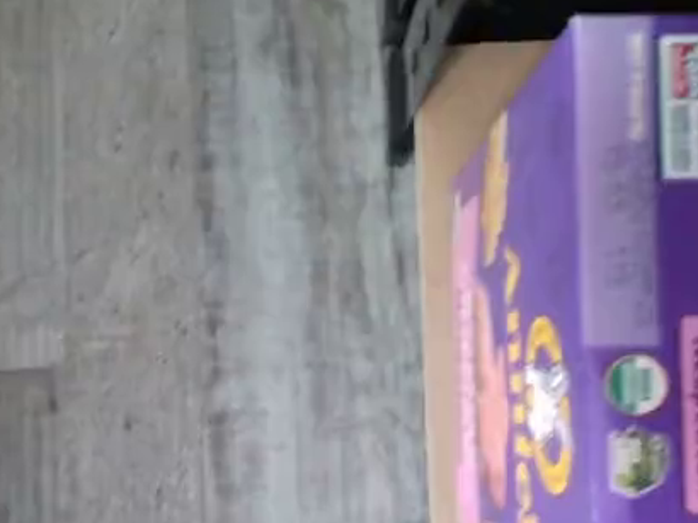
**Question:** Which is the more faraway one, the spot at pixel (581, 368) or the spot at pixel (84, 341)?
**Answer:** The spot at pixel (84, 341).

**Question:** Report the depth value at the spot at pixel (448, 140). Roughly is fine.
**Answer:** 15 inches.

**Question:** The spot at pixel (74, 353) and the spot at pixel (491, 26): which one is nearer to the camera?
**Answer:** The spot at pixel (491, 26).

